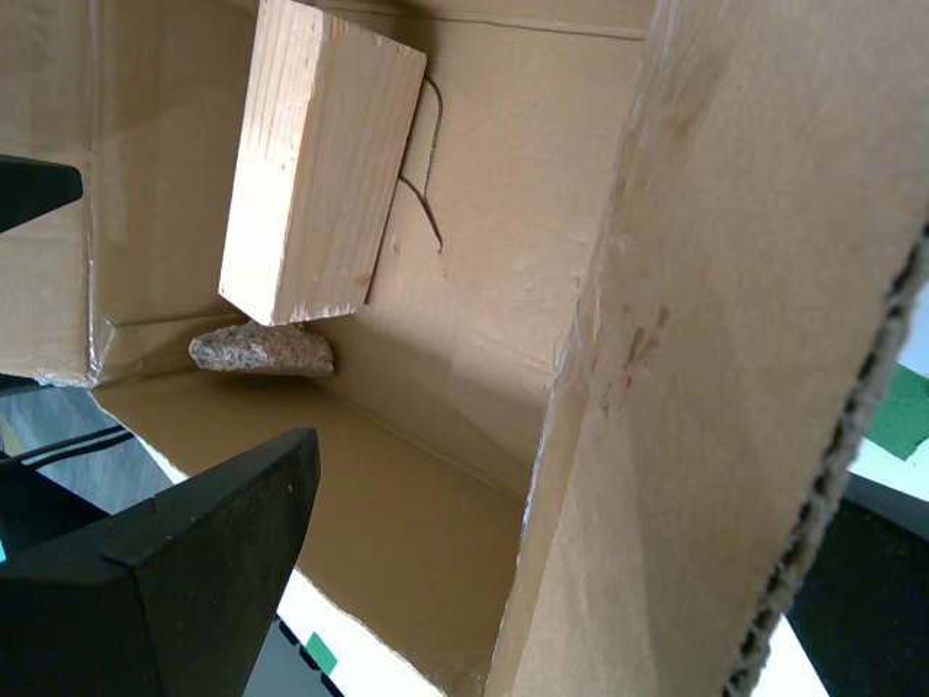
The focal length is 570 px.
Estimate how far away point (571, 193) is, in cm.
21.9
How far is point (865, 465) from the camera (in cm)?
18.6
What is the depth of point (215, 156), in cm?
26.8
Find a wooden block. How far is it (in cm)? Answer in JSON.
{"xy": [334, 87], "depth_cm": 21.0}
